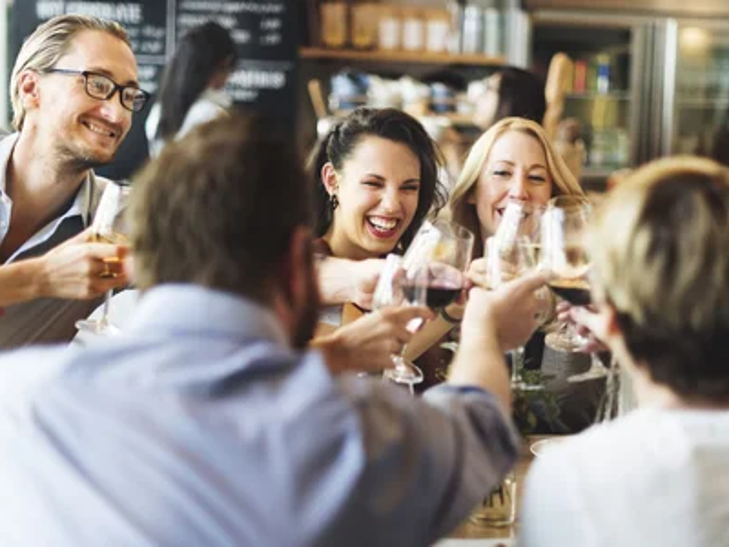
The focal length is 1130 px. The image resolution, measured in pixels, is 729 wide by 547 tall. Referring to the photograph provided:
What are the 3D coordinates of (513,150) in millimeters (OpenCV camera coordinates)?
(363, -301, 2746)

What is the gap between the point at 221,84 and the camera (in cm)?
404

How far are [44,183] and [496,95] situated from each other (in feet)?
6.32

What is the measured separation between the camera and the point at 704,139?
6.66 meters

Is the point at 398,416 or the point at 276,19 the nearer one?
the point at 398,416

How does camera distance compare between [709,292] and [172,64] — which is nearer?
[709,292]

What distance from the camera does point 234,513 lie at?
102cm

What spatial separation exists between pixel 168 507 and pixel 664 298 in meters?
0.55

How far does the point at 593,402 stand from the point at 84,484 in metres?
1.15

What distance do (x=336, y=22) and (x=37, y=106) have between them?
12.2 feet

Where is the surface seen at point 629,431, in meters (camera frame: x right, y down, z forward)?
(0.28, 0.16, 1.17)

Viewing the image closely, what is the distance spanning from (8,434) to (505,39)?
218 inches

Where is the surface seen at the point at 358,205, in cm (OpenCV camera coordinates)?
(-1, -15, 251)

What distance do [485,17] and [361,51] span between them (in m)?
0.75

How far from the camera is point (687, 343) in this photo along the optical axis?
1184mm

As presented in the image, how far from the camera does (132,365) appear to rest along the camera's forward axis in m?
1.06

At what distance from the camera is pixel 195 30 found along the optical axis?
13.2 ft

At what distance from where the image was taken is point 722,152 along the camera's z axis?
263 inches

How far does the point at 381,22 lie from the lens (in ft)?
20.0

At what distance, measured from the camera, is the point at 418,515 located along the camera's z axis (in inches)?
42.9

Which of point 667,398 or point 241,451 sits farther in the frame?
point 667,398

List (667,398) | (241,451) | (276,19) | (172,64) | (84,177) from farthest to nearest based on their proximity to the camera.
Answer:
1. (276,19)
2. (172,64)
3. (84,177)
4. (667,398)
5. (241,451)

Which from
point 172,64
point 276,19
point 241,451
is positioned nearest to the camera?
point 241,451
